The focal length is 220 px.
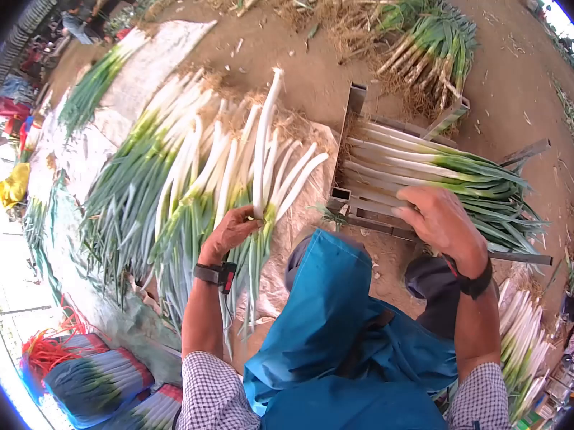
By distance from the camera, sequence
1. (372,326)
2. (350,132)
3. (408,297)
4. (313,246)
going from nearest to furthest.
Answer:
(313,246) < (372,326) < (350,132) < (408,297)

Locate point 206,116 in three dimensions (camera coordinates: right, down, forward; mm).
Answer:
(-315, -380, 756)

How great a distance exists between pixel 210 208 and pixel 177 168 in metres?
0.184

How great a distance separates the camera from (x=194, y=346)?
31.5cm

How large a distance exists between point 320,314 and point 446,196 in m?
0.249

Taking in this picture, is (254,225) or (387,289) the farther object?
(387,289)

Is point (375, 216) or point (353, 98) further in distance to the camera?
point (375, 216)

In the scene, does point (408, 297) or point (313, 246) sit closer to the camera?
point (313, 246)

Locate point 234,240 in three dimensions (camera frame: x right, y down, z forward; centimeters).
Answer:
(-10.3, 5.0, 42.2)

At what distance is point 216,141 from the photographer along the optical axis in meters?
0.709

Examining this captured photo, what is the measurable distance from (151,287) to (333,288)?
0.863m

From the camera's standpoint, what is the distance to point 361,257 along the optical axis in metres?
0.315

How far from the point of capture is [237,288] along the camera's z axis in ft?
2.399

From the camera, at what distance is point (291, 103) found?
31.82 inches

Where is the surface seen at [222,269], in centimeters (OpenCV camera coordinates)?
(-13.4, 11.3, 43.7)

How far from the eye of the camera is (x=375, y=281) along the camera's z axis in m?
0.735

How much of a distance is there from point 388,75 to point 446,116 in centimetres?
51.0

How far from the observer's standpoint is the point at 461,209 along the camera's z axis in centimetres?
22.6

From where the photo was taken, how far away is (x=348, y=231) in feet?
2.493

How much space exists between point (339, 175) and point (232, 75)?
2.557 feet

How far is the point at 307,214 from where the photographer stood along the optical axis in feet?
2.544

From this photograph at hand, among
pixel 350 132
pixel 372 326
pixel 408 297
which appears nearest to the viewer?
pixel 372 326

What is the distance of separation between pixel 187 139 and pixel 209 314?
1.992 ft
